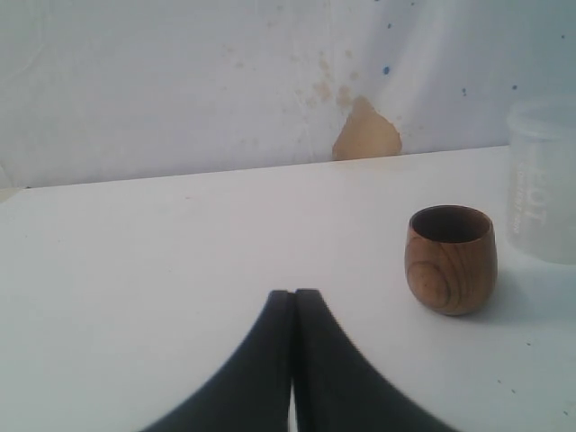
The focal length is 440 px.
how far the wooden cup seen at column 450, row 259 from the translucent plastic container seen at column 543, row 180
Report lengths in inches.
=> The distance is about 5.3 in.
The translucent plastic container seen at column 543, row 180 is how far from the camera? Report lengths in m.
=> That's 0.406 m.
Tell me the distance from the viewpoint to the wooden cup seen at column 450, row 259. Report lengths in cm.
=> Roughly 34.8 cm.
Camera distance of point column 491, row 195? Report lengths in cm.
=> Somewhere near 54.8 cm.
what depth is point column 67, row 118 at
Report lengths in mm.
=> Its depth is about 717 mm.
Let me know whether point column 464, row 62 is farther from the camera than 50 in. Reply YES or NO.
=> NO
